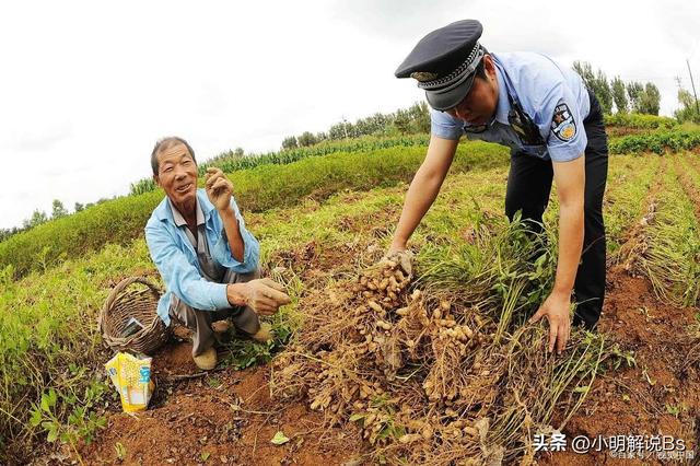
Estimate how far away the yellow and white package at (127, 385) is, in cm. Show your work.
Endpoints: (127, 352), (127, 413)
Real size ≈ 28.8 cm
Size in pixels = 413 - 352 = 61 px
Focal length ≈ 540 px
Distance from the camera = focal length * real size / size in pixels = 540 * 28.8 / 61 = 255.0 cm
